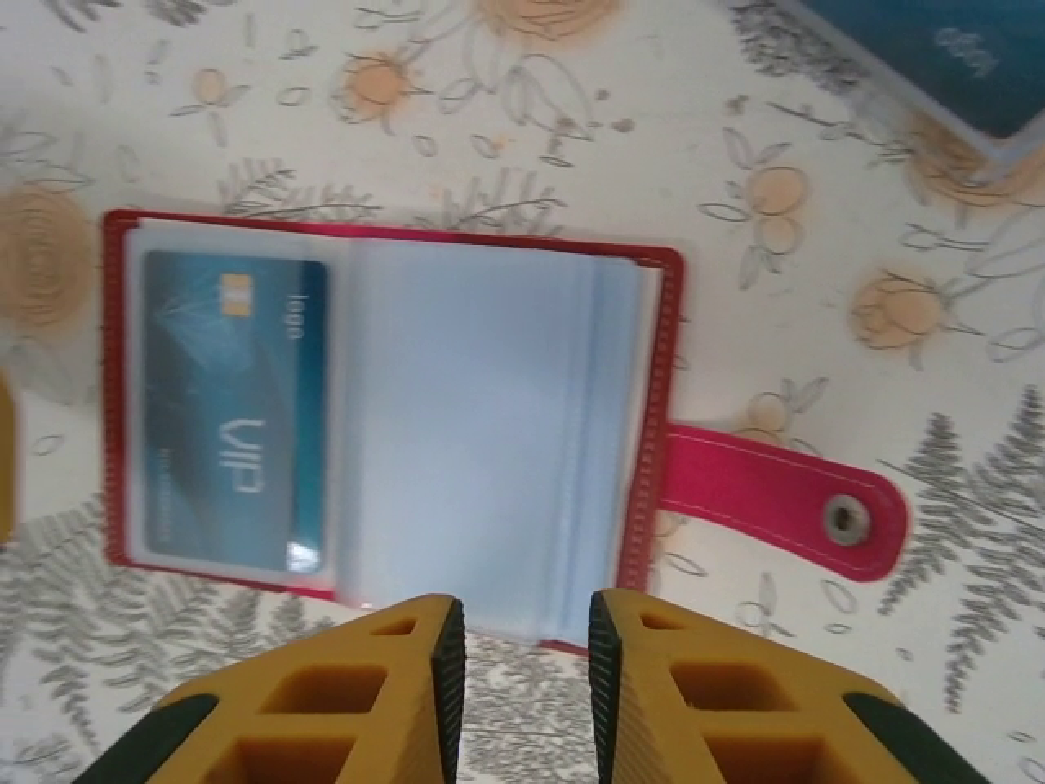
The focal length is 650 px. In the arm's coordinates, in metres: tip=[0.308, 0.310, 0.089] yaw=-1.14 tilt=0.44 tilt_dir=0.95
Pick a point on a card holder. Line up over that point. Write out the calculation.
Card holder: at (474, 443)
Spot straight below the gripper: (591, 501)
Error right in the picture ≈ -0.030 m
Error up in the picture ≈ 0.015 m
Picture right, in the arm's axes = (cos(yaw), sin(yaw)) = (cos(-1.14), sin(-1.14)) = (0.418, -0.909)
Picture up, in the arm's axes = (-sin(yaw), cos(yaw)) = (0.909, 0.418)
Move = error right × picture right + error up × picture up = -0.030 × (0.418, -0.909) + 0.015 × (0.909, 0.418) = (0.001, 0.034) m
Goal = tip + move = (0.308, 0.310) + (0.001, 0.034) = (0.309, 0.344) m
Length of the move = √(0.001² + 0.034²) = 0.034 m
Lined up before the move (within 0.02 m)? 0.034 ≥ 0.02, so no
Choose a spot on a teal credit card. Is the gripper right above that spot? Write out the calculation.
Teal credit card: at (229, 409)
Spot straight below the gripper: (591, 501)
Error right in the picture ≈ -0.098 m
Error up in the picture ≈ 0.023 m
Picture right, in the arm's axes = (cos(yaw), sin(yaw)) = (cos(-1.14), sin(-1.14)) = (0.418, -0.909)
Picture up, in the arm's axes = (-sin(yaw), cos(yaw)) = (0.909, 0.418)
Move = error right × picture right + error up × picture up = -0.098 × (0.418, -0.909) + 0.023 × (0.909, 0.418) = (-0.020, 0.099) m
Goal = tip + move = (0.308, 0.310) + (-0.020, 0.099) = (0.288, 0.409) m
Length of the move = √((-0.020)² + 0.099²) = 0.101 m
Lined up (within 0.02 m)? 0.101 ≥ 0.02, so no
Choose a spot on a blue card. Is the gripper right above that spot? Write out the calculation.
Blue card: at (915, 49)
Spot straight below the gripper: (591, 501)
Error right in the picture ≈ 0.066 m
Error up in the picture ≈ 0.098 m
Picture right, in the arm's axes = (cos(yaw), sin(yaw)) = (cos(-1.14), sin(-1.14)) = (0.418, -0.909)
Picture up, in the arm's axes = (-sin(yaw), cos(yaw)) = (0.909, 0.418)
Move = error right × picture right + error up × picture up = 0.066 × (0.418, -0.909) + 0.098 × (0.909, 0.418) = (0.117, -0.019) m
Goal = tip + move = (0.308, 0.310) + (0.117, -0.019) = (0.425, 0.291) m
Length of the move = √(0.117² + (-0.019)²) = 0.119 m
Lined up (within 0.02 m)? 0.119 ≥ 0.02, so no
